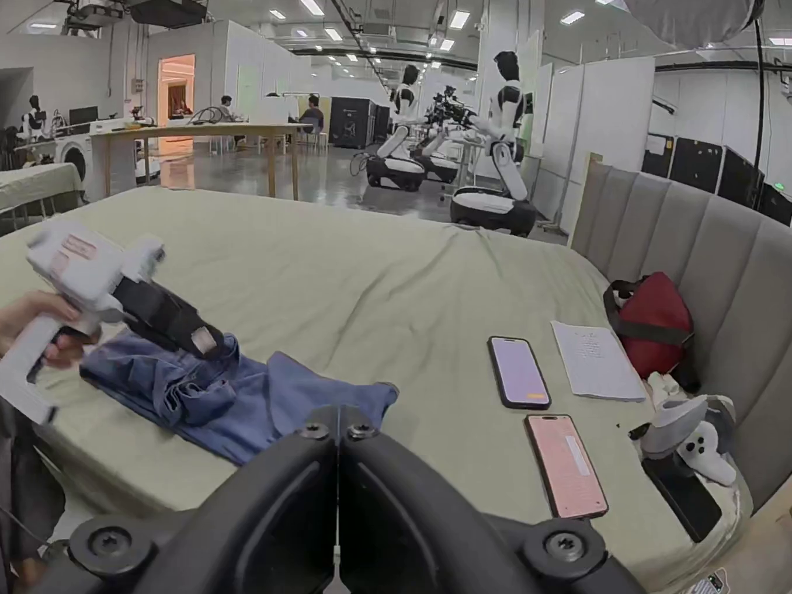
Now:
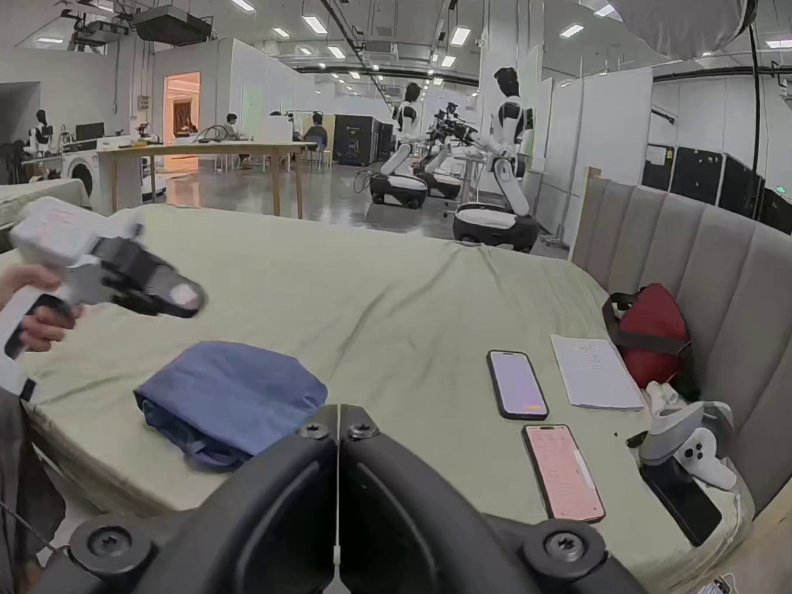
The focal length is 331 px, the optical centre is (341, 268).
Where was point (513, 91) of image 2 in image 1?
[513, 76]
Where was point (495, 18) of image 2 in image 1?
[495, 2]
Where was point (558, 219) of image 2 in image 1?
[555, 205]
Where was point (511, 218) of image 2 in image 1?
[509, 202]
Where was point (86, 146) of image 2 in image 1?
[79, 130]
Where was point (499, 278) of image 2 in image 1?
[498, 263]
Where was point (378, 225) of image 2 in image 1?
[374, 207]
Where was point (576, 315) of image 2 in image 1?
[576, 302]
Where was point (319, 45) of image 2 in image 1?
[316, 28]
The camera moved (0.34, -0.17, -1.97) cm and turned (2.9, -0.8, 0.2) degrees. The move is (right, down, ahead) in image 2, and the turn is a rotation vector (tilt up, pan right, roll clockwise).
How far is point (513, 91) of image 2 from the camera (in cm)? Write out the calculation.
In image 1: (513, 76)
Lens distortion: too large to triangulate
Depth ≈ 216.8 cm
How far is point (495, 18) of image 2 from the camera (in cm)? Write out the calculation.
In image 1: (495, 2)
Lens distortion: too large to triangulate
Depth ≈ 438.9 cm
